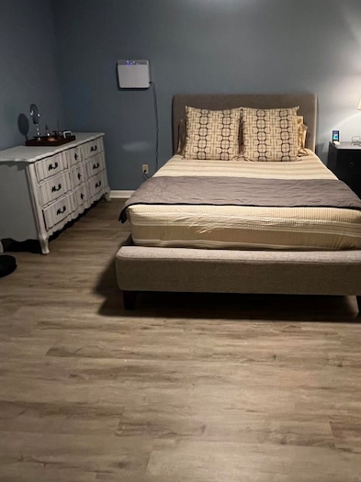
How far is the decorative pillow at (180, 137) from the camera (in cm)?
407.0
